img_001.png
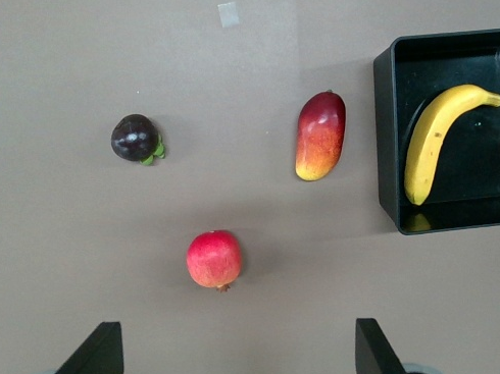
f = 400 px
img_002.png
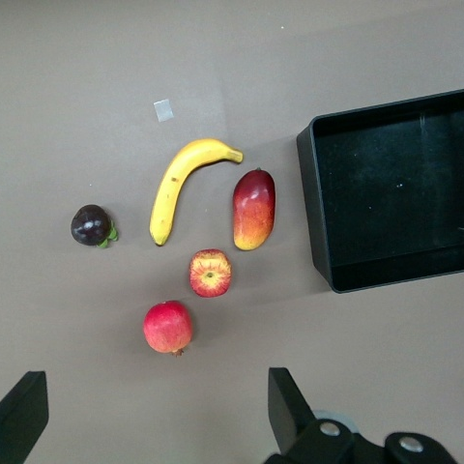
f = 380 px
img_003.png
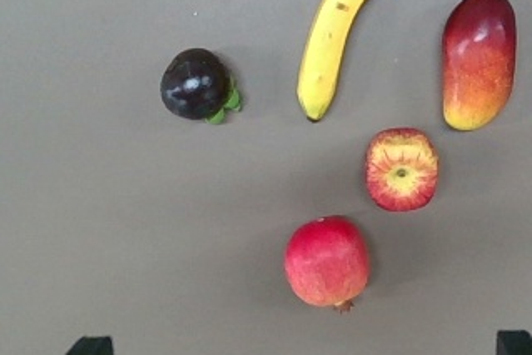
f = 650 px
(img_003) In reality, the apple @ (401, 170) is 6.4 cm wide.
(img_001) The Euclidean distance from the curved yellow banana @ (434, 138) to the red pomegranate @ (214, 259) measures 33.8 cm.
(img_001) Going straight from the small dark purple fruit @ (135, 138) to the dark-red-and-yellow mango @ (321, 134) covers 23.8 cm.
